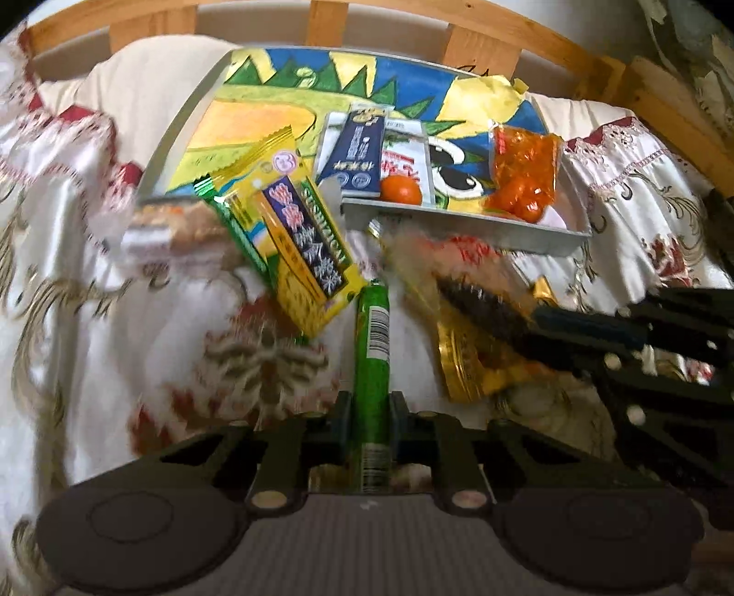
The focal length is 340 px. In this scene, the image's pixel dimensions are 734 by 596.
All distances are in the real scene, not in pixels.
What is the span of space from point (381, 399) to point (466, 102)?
363 mm

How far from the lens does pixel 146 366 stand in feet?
0.50

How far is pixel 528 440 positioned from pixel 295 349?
130 millimetres

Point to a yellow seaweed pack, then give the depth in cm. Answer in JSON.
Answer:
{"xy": [294, 238], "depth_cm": 16.8}

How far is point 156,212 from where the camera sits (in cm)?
17.1

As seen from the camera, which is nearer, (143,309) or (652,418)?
(652,418)

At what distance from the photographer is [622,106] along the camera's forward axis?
0.42 metres

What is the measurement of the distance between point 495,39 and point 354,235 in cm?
39.8

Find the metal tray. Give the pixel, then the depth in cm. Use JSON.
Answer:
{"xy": [459, 219], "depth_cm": 21.5}

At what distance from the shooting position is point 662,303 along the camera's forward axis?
0.405ft

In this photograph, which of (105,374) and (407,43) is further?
(407,43)

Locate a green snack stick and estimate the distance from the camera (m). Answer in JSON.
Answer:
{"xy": [373, 348], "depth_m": 0.163}

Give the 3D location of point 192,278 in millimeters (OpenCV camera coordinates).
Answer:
(-105, -13, 186)

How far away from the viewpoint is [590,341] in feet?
0.40

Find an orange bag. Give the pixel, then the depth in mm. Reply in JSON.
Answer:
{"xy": [524, 173], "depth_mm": 259}

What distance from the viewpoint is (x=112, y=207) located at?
0.20m

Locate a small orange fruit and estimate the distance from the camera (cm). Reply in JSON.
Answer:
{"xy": [401, 190], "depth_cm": 21.9}

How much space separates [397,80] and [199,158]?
237 mm

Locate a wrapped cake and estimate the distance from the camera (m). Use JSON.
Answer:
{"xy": [169, 228], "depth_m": 0.167}

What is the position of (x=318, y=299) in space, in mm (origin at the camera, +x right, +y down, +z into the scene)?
(-26, 1, 186)

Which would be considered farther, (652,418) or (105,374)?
(105,374)

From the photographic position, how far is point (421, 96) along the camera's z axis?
13.33 inches

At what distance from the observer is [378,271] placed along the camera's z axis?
22.3 centimetres
